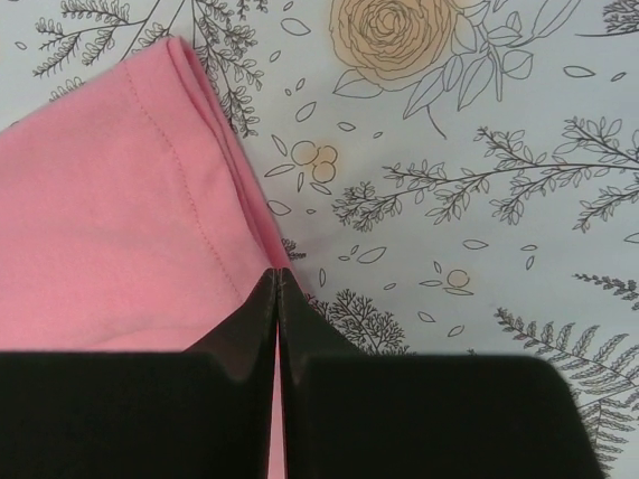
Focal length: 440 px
Q: How far is the pink cloth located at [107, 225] from my fingertips?
A: 73 millimetres.
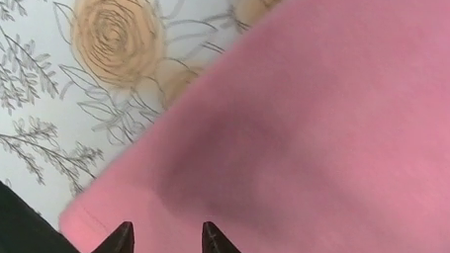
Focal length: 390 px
Q: How far is the pink cloth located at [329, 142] from my fingertips?
A: 66 millimetres.
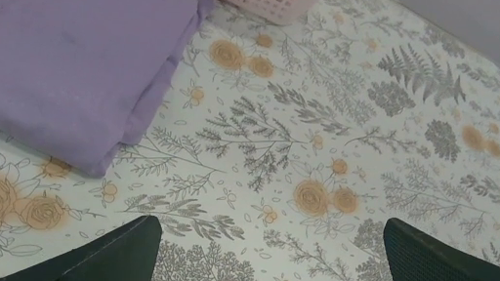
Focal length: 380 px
Q: How far is the cloth located at [79, 32] from my fingertips?
A: 284 millimetres.
